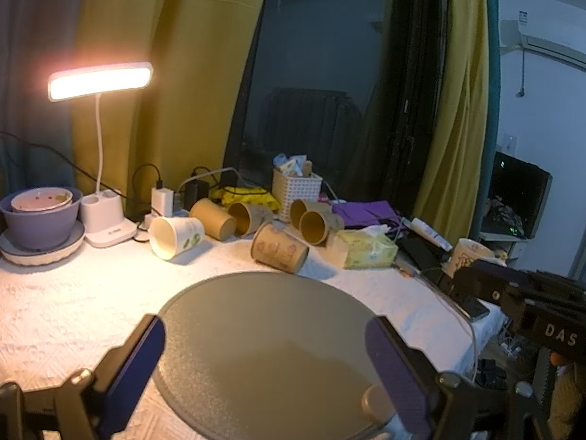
Tip to tip, the brown cup near column 273, row 247 measures about 95 mm.
In terms of distance to the camera, between the desk lamp and the plate near column 20, row 256 the larger belongs to the desk lamp.
The brown cup near column 273, row 247 has a width of 63 mm.
The real width of the white mug near column 171, row 235 is roughly 65 mm.
